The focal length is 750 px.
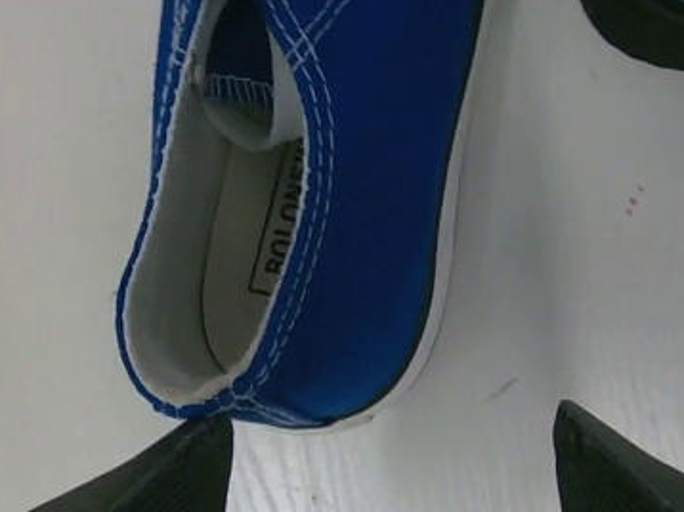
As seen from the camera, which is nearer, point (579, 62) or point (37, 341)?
point (579, 62)

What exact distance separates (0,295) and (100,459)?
0.197 ft

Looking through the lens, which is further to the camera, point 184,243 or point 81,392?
point 81,392

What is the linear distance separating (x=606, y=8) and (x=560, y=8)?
0.02 meters

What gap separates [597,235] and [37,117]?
0.17 meters

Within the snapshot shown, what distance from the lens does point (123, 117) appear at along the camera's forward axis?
9.22 inches

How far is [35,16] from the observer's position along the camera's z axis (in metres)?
0.24

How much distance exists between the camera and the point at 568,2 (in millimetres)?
208

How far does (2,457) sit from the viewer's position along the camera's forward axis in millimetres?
235

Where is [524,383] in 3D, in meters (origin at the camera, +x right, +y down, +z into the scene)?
(0.051, 0.035, 0.203)

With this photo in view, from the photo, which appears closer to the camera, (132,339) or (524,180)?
(132,339)

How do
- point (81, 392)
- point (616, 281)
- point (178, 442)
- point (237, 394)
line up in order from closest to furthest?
point (178, 442), point (237, 394), point (616, 281), point (81, 392)

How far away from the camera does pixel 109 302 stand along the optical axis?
23.1 centimetres

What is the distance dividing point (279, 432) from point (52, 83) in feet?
0.42

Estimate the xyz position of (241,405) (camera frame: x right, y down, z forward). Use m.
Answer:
(-0.019, 0.030, 0.147)

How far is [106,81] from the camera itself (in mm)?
236

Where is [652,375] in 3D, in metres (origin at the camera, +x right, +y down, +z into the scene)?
(0.085, 0.033, 0.196)

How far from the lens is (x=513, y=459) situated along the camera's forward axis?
0.20 metres

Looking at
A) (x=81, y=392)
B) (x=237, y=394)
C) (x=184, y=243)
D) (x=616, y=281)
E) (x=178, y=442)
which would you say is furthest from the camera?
(x=81, y=392)

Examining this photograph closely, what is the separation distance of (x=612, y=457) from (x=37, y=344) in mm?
186

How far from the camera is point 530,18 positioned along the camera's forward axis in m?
0.21

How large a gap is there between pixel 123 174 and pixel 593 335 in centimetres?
14.6

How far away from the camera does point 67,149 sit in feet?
0.78
